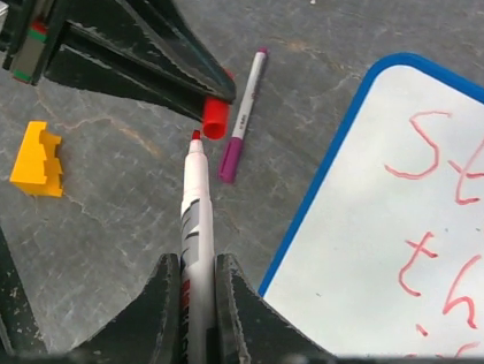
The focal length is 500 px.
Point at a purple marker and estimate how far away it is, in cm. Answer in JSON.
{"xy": [242, 119], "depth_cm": 44.8}
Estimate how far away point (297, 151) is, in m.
0.434
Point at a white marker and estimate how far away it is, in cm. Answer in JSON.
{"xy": [196, 205], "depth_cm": 14.9}
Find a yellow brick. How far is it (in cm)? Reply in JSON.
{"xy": [38, 159], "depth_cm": 45.6}
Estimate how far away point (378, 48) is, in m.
0.454
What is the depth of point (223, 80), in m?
0.228
